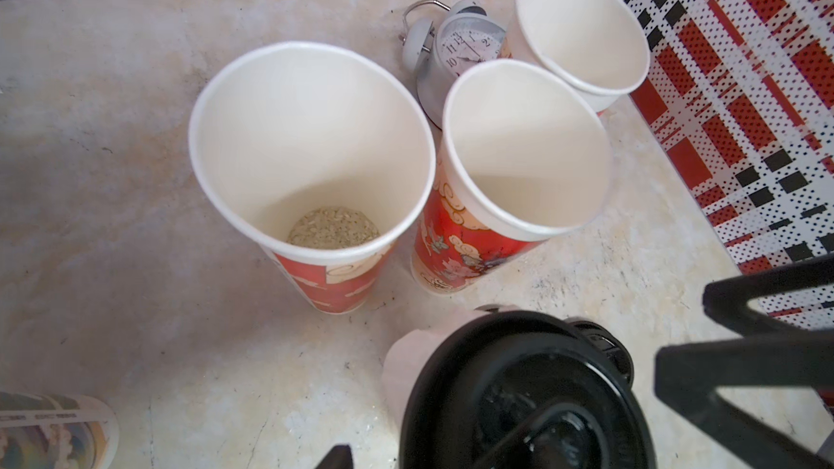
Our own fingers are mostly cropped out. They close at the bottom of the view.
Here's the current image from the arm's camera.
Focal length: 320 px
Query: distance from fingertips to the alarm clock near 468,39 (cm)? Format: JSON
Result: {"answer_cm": 36.7}
